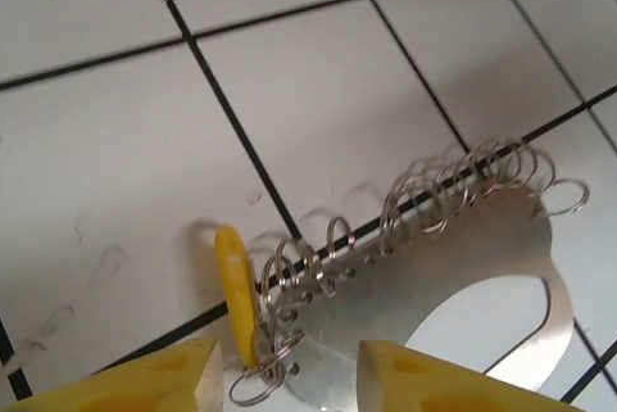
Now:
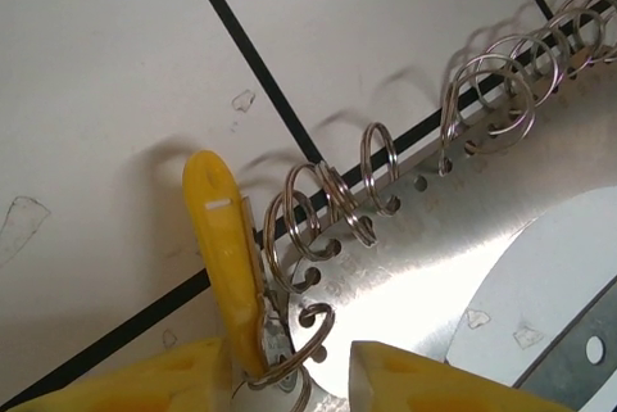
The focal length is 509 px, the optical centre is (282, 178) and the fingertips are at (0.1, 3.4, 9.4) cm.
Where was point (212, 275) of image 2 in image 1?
[229, 304]
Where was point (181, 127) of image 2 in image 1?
[213, 210]
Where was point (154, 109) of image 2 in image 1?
[197, 198]
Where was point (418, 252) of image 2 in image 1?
[367, 307]
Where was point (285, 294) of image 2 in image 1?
[273, 325]
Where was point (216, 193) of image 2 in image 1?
[234, 252]
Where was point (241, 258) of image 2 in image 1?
[247, 297]
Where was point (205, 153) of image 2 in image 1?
[228, 226]
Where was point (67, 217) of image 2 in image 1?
[138, 261]
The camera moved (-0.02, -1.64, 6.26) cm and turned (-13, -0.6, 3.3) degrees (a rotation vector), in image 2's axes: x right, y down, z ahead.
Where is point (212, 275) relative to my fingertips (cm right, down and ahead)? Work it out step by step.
In image 1: (229, 304)
Lens distortion: small
With the camera's turn undone = (229, 304) rotated by (13, 0.6, -3.3) degrees = (240, 189)
Disparity in y = 189 − 275 = -86 px
Pixels from centre = 189 − 178 = 11 px
Depth = (focal length × move down − pixels from centre × move ahead) / disparity = (509 × (-1.64) − 11 × 6.26) / (-86) = (-834.76 − 68.86) / (-86) = -903.62 / (-86) = 10.5 cm
Right of the camera = (x − centre x) × depth / focal length = (212 − 282) × 10.5 / 509 = -1.4 cm
Down from the camera = (y − centre y) × depth / focal length = (275 − 178) × 10.5 / 509 = 2.0 cm
From the fingertips = (right, down, depth) − fingertips = (-1.4, 2.0, 10.5) − (0.1, 3.4, 9.4) = (-1.5, -1.4, 1.1) cm
Between the fingers? no
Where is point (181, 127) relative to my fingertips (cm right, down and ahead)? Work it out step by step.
In image 1: (213, 210)
Lens distortion: small
With the camera's turn undone = (213, 210) rotated by (13, 0.6, -3.3) degrees = (216, 98)
Disparity in x = 216 − 181 = 35 px
Pixels from centre = 216 − 282 = -66 px
Depth = (focal length × move right − pixels from centre × move ahead) / disparity = (509 × (-0.02) − (-66) × 6.26) / 35 = (-10.18 − (-413.16)) / 35 = 402.98 / 35 = 11.5 cm
Right of the camera = (x − centre x) × depth / focal length = (181 − 282) × 11.5 / 509 = -2.3 cm
Down from the camera = (y − centre y) × depth / focal length = (127 − 178) × 11.5 / 509 = -1.2 cm
From the fingertips = (right, down, depth) − fingertips = (-2.3, -1.2, 11.5) − (0.1, 3.4, 9.4) = (-2.4, -4.6, 2.1) cm
Between the fingers? no
